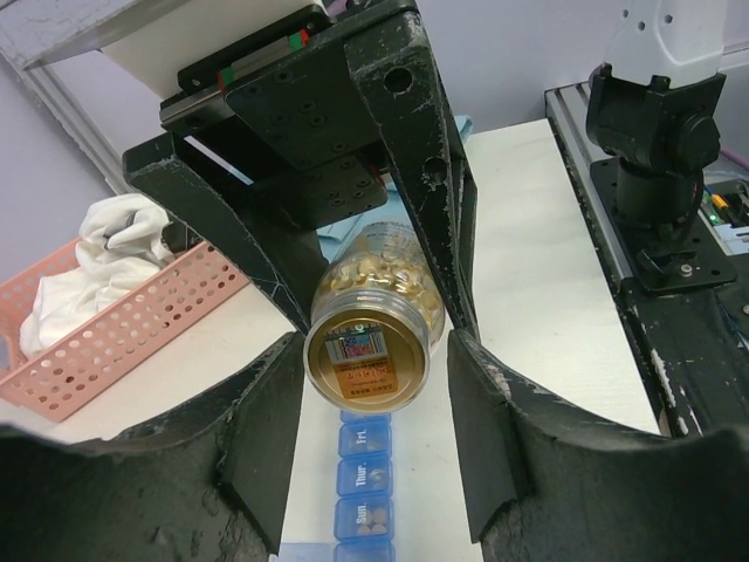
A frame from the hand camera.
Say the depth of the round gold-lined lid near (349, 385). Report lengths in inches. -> The camera is separated from the round gold-lined lid near (349, 385) by 5.7 in.
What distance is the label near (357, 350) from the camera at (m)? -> From where the picture was taken, the label near (357, 350) is about 0.139 m away.
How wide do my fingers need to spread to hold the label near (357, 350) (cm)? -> The label near (357, 350) has a width of 1.8 cm.
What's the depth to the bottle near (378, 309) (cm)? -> From the lens, the bottle near (378, 309) is about 13.6 cm away.
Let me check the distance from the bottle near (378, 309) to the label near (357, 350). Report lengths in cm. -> Taking depth into account, the bottle near (378, 309) and the label near (357, 350) are 1.5 cm apart.
